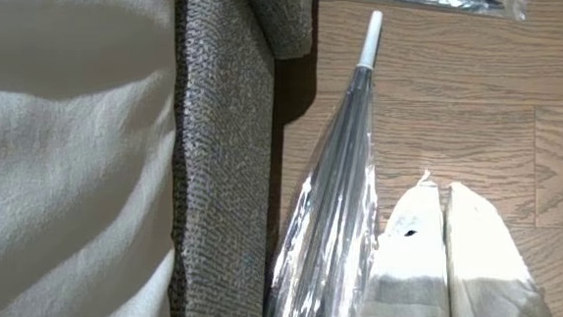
From the camera's point of view, is the point at (87, 272) or the point at (348, 281) farther away?
Answer: the point at (348, 281)
Need depth of the point at (509, 155) from the camera.
Answer: 66.0 cm
Checking: how far is the point at (338, 205) from my camera right now?
Answer: 64.8 cm
Work out how far the point at (348, 281) is from the point at (338, 205).
Answer: 8.1 cm
If I'm looking through this camera, how far away is the point at (421, 36)?
Answer: 71.6 cm
